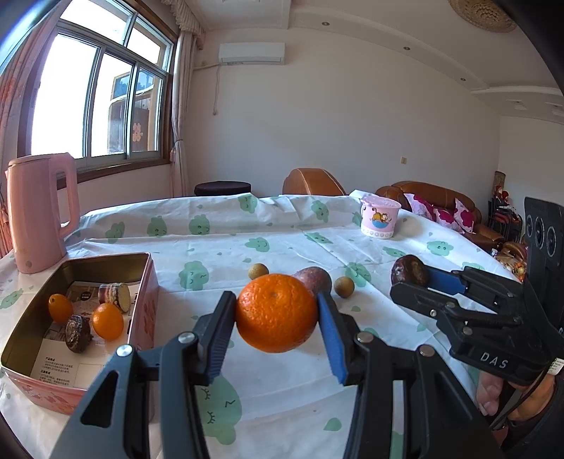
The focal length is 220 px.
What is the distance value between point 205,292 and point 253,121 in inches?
98.37

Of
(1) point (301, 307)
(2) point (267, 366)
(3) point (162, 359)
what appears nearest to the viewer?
(3) point (162, 359)

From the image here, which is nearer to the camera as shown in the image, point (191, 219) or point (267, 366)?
point (267, 366)

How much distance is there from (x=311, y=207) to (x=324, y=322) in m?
0.441

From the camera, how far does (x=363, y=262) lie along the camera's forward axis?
345mm

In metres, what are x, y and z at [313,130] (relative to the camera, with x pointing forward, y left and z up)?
(2.308, -0.450, 1.332)

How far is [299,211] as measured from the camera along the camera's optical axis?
19.86 inches

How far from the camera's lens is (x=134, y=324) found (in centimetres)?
13.2

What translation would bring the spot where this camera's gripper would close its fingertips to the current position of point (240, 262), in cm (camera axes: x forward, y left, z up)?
(19.9, 5.4, 0.3)

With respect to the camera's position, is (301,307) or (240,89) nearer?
(301,307)

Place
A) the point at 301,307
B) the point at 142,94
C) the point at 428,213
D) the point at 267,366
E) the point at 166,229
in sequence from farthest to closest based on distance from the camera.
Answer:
the point at 428,213, the point at 142,94, the point at 166,229, the point at 267,366, the point at 301,307

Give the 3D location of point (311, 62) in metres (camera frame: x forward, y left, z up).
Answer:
(1.948, -0.442, 2.206)

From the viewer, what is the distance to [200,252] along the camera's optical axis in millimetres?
346

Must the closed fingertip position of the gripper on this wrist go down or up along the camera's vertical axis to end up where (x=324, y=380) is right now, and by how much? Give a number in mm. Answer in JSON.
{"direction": "down", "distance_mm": 79}

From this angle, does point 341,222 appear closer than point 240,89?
Yes

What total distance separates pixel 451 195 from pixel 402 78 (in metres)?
1.809

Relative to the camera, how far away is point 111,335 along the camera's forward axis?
14.5cm

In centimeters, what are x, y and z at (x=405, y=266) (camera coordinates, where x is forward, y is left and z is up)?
(14.4, -10.0, -1.9)

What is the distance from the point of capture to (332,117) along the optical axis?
2.238 metres

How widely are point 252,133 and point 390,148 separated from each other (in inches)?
69.96

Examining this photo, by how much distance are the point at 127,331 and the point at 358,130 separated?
9.335 feet

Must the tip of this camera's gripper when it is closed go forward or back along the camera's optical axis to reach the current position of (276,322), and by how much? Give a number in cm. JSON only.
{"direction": "back", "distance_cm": 3.2}

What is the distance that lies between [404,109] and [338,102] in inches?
38.79

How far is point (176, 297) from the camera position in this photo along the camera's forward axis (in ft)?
0.775

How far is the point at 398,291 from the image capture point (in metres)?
0.137

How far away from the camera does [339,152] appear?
2412 mm

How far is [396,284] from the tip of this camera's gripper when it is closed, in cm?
8.8
